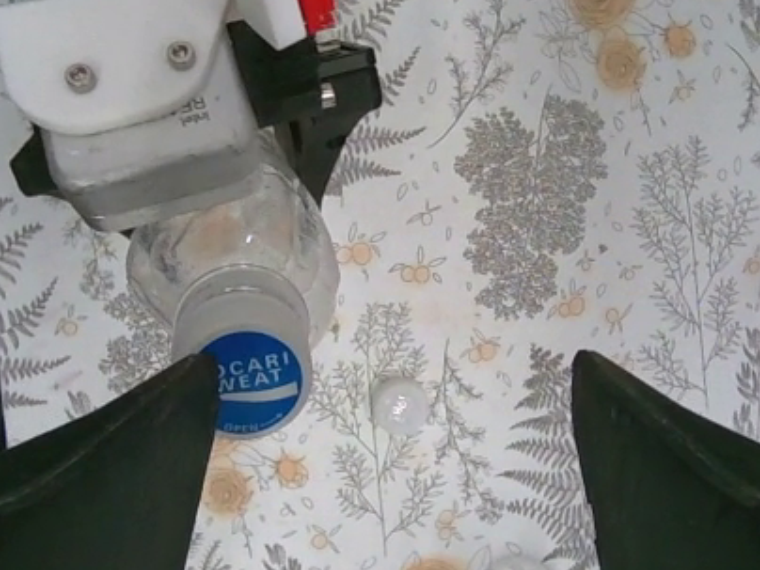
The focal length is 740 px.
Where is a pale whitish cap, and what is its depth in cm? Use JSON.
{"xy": [401, 407], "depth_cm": 42.3}
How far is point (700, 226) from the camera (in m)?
0.445
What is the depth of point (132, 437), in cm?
10.3
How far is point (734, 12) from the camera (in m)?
0.428
